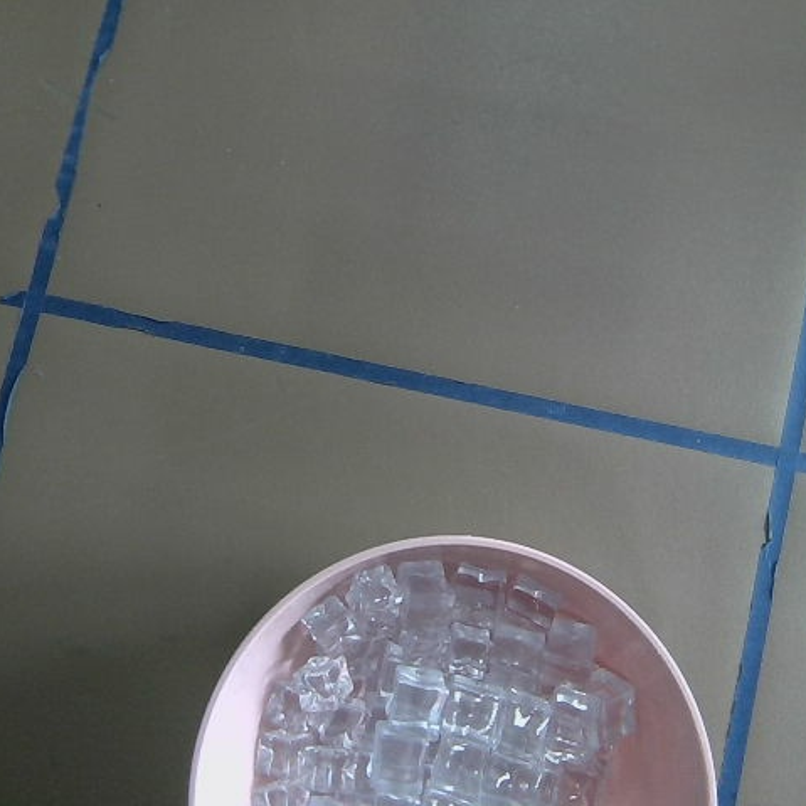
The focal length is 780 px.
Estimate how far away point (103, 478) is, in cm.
40.7
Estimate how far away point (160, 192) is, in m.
0.419
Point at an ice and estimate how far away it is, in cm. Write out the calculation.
Location: (320, 680)
Edges: (295, 684), (352, 684)
Apparent size = 352 - 295 = 57 px
Real size ≈ 2.5 cm
Depth = focal length × real size / apparent size = 780 × 2.5 / 57 = 34.2 cm
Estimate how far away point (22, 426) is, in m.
0.410
